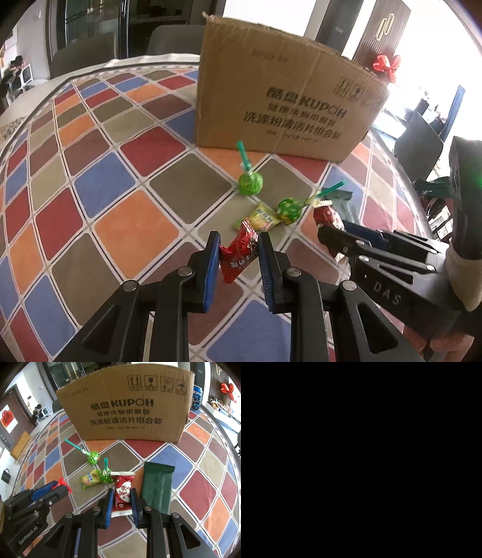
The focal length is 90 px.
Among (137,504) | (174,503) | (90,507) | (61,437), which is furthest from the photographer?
(61,437)

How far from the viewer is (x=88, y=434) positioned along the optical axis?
0.195m

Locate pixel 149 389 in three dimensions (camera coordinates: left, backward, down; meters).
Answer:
(-0.036, -0.088, -0.101)

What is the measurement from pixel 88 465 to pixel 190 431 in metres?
0.260

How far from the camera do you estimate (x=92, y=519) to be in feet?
0.205

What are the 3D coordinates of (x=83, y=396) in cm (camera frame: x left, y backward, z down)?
(6.2, -11.0, -11.2)

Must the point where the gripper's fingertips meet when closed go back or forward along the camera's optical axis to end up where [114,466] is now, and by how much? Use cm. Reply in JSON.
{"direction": "forward", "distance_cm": 3.8}

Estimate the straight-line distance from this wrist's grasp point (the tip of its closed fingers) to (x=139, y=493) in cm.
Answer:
2.6

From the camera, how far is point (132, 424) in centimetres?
15.2

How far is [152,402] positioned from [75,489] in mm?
196

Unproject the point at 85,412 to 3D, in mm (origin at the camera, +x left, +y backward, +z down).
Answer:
(65, -139, -97)

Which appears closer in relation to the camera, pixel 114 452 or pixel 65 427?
pixel 114 452

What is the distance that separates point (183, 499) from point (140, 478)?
81mm

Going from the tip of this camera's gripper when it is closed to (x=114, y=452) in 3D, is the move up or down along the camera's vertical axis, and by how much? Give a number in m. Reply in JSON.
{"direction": "up", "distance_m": 0.063}

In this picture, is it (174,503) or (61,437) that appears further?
(61,437)

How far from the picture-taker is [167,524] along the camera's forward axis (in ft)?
0.199

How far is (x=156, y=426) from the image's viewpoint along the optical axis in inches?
5.69

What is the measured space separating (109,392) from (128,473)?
121mm

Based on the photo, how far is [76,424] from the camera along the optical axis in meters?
0.169

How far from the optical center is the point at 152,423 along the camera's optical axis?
139 millimetres

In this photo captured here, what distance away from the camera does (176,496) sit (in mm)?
120

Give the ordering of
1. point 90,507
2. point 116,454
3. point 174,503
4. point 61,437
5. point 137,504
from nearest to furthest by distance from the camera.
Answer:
point 137,504 < point 174,503 < point 90,507 < point 116,454 < point 61,437

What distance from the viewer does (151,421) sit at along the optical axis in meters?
0.136

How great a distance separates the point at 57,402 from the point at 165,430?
1.019 meters

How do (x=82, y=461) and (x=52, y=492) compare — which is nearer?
(x=52, y=492)

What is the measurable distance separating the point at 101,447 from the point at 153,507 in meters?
0.163

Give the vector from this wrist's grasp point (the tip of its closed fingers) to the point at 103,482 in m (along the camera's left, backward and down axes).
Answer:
(0.031, -0.018, -0.010)
